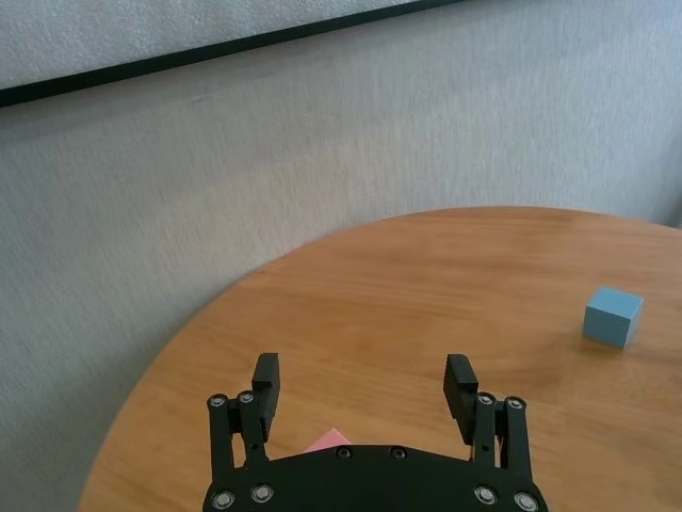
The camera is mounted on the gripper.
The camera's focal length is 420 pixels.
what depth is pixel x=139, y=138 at 39.9 centimeters
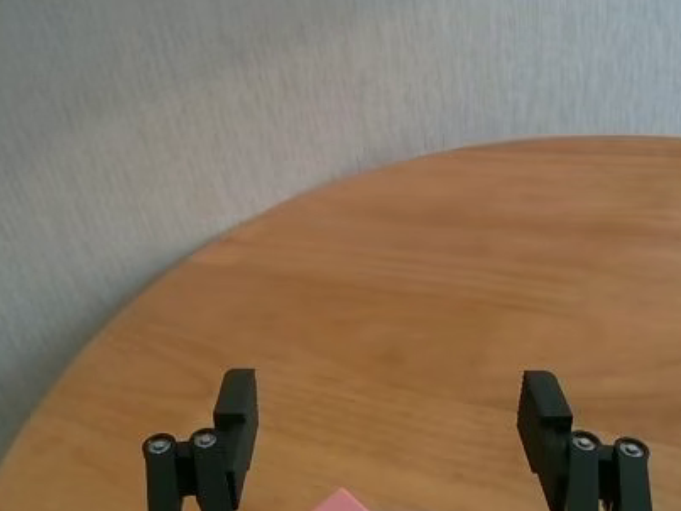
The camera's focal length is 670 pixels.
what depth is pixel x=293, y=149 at 53.4 centimeters
